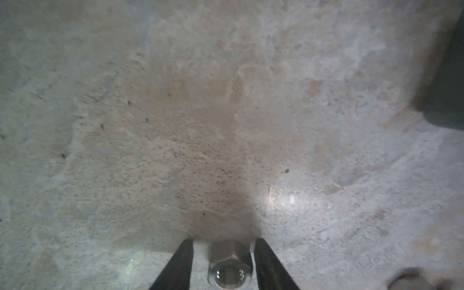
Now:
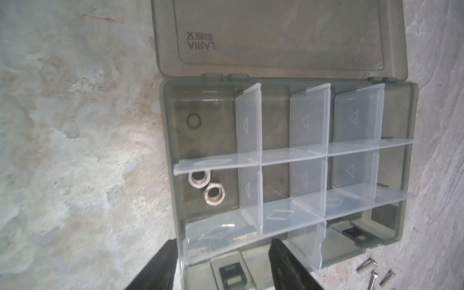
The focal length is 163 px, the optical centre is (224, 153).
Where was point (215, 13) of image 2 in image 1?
out of view
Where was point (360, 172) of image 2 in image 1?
out of view
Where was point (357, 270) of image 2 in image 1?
out of view
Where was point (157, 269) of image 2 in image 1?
on the gripper
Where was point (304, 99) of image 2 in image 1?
out of view
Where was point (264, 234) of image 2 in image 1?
out of view
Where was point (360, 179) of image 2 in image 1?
out of view
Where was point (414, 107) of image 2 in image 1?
out of view
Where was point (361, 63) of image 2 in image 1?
out of view
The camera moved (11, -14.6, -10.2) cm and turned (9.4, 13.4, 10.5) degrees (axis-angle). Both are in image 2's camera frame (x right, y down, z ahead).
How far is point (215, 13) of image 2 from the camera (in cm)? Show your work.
Match in image 1: out of view, so can't triangulate
Estimated depth ≈ 16.6 cm
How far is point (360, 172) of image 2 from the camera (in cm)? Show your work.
Match in image 1: out of view, so can't triangulate
Estimated depth ≈ 20.1 cm
